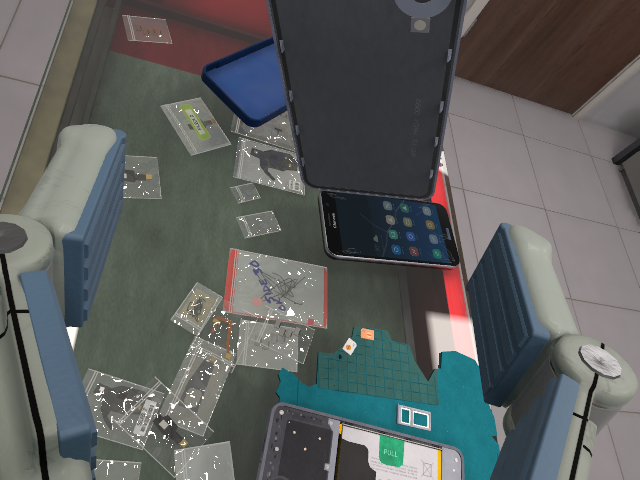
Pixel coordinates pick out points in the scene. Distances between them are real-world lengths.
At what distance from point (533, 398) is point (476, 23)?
2.311 m

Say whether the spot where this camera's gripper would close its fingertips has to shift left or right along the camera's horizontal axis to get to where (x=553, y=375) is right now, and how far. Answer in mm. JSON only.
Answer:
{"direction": "right", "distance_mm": 45}

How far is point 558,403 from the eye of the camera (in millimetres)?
85

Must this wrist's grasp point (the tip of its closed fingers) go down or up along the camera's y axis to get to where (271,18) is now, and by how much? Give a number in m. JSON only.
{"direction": "up", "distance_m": 0.087}

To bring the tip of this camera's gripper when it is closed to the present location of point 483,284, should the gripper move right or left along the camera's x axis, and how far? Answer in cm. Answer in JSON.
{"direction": "right", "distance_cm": 4.3}

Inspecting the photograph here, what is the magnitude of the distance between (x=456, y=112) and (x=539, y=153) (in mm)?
434

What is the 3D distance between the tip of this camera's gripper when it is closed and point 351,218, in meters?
0.376

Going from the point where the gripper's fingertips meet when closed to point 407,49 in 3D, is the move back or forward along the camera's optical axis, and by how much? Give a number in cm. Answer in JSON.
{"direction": "forward", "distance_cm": 8.4}

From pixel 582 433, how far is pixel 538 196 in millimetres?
2285

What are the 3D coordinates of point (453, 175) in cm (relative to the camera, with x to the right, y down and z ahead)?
(52.0, -25.1, 204.2)

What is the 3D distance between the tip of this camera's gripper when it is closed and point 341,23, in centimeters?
11.5

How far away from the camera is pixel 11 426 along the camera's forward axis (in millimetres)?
64

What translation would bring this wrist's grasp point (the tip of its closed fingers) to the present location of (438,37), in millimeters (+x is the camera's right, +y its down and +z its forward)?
(48, -76, 76)

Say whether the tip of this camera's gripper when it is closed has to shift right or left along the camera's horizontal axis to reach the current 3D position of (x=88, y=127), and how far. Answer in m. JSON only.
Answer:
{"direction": "left", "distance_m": 0.049}

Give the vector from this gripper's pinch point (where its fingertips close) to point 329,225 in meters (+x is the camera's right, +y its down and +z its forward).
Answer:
(0.011, -0.011, 0.360)

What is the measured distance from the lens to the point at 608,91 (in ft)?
8.046

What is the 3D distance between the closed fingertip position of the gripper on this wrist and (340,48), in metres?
0.119

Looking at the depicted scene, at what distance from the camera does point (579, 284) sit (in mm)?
2010

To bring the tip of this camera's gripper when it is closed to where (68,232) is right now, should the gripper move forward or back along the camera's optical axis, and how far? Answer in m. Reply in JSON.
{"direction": "back", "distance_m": 0.040}

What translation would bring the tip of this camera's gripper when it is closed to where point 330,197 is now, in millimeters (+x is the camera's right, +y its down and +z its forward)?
(12, -39, 377)
